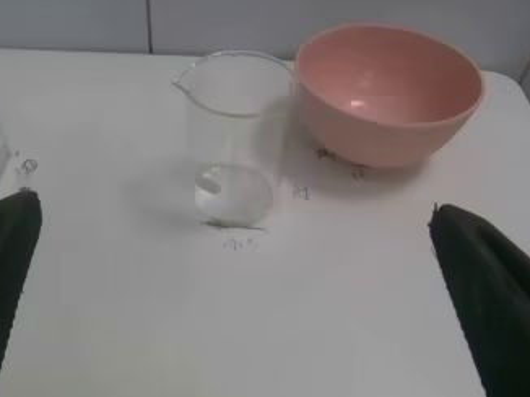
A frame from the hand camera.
Does the pink bowl stretch wider than 65 millimetres? Write 1 for yes and 0 for no. Answer: 1
How much distance separates the camera from the pink bowl? A rough figure will do. Answer: Measured from the camera, the pink bowl is 482 millimetres away.
